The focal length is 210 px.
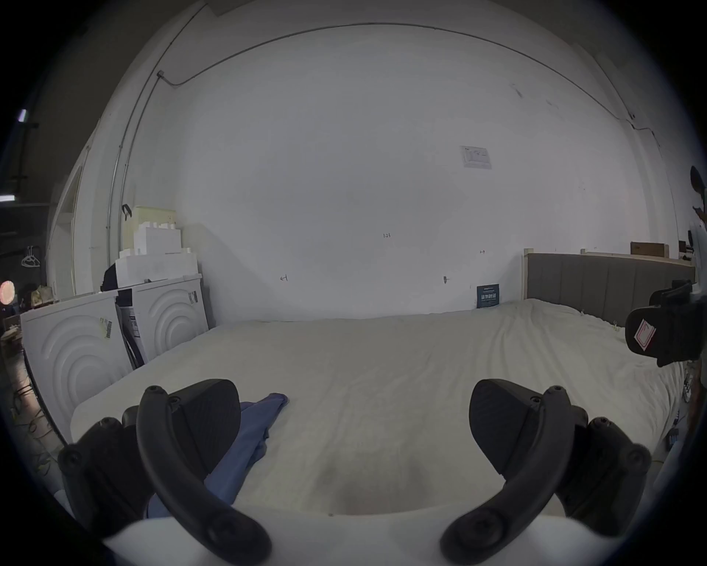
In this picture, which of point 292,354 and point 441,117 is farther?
point 441,117

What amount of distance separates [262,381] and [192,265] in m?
1.098

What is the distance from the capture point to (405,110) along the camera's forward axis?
1060 mm

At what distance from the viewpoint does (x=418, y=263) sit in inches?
46.99

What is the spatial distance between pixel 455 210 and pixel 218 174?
1.662 m

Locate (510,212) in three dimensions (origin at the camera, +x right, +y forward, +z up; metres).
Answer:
(1.054, 1.102, 0.481)

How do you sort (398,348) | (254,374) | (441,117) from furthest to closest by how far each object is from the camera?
(441,117) → (398,348) → (254,374)

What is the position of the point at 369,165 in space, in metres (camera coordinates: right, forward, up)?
(0.097, 1.141, 0.717)

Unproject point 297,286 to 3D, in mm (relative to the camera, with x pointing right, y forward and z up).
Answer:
(-346, 1253, -16)

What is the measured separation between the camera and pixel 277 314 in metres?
1.282

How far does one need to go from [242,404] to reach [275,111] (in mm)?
1714

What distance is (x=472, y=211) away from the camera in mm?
1131

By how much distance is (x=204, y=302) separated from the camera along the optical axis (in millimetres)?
1323

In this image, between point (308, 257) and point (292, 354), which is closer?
point (292, 354)

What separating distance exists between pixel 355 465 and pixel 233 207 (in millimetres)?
1509

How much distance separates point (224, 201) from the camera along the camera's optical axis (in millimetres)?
1220

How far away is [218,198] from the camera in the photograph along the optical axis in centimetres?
122.0

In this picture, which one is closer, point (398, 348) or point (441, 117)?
point (398, 348)

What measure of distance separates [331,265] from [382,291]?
337 mm

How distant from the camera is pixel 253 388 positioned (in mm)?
508

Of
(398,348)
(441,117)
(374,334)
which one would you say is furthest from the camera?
(441,117)

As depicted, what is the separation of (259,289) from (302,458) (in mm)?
1148

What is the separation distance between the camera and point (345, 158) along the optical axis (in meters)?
1.142
